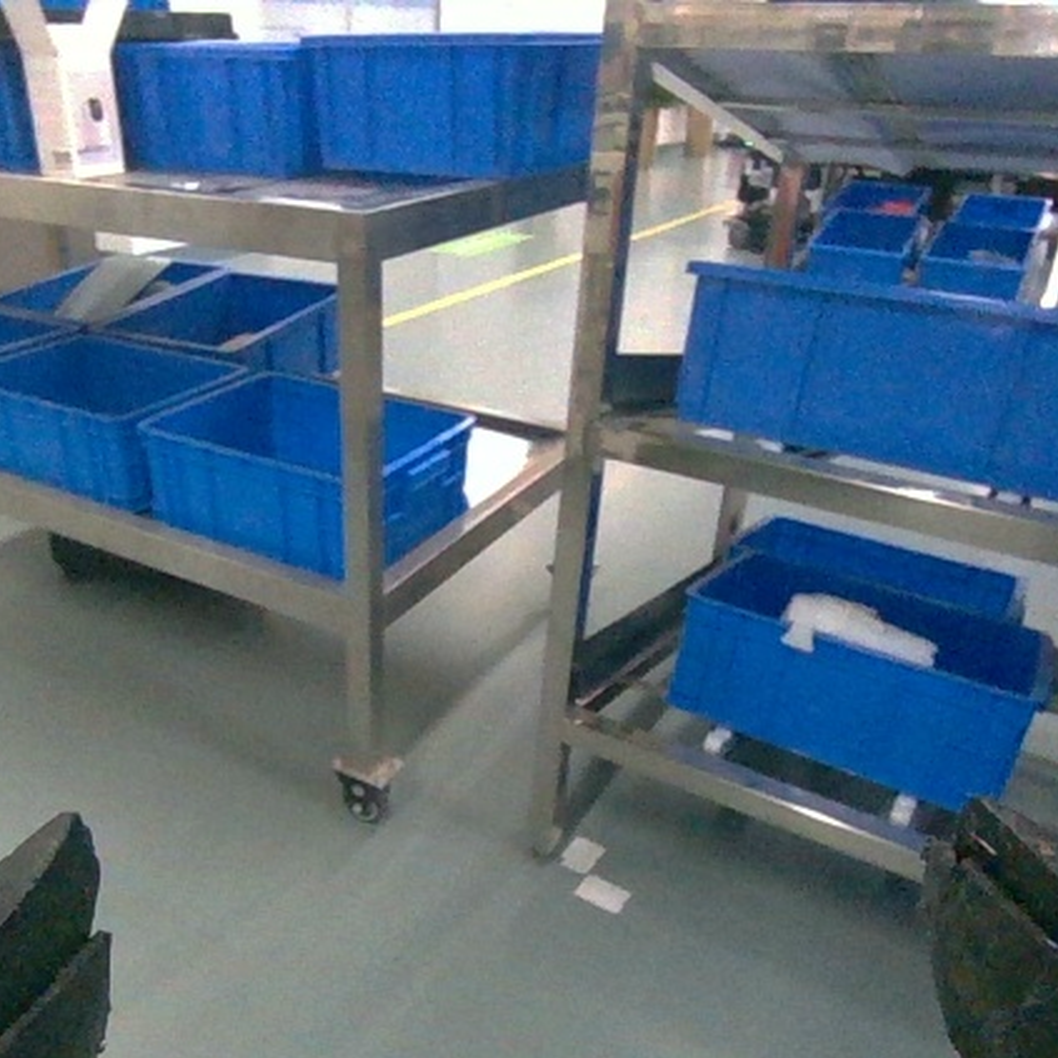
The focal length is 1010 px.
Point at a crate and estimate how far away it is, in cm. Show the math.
Location: (926, 731)
Edge pixels: (683, 632), (1027, 729)
Span in the image = √((1027 - 683)² + (729 - 632)²) = 357 px
Actual span ≈ 41.2 cm
Depth = focal length · actual span / span in the image = 1010 · 41.2 / 357 = 116.6 cm
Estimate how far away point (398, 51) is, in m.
1.301
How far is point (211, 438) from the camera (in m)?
1.697
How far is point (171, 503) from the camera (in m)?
1.576
